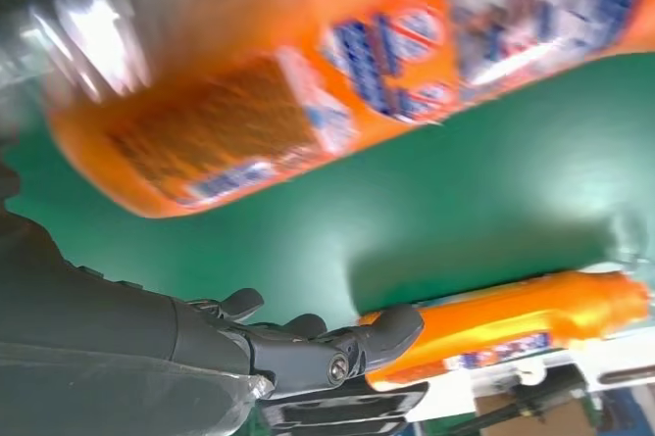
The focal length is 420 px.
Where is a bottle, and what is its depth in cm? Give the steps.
Location: (498, 324)
Edge pixels: (510, 284), (527, 355)
Span in pixels = √((527 − 510)² + (355 − 284)²) = 73 px
Actual span ≈ 6.8 cm
Depth = focal length × actual span ÷ span in pixels = 420 × 6.8 ÷ 73 = 39.1 cm
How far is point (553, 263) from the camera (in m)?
0.396
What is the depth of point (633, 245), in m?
0.376
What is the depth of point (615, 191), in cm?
30.4
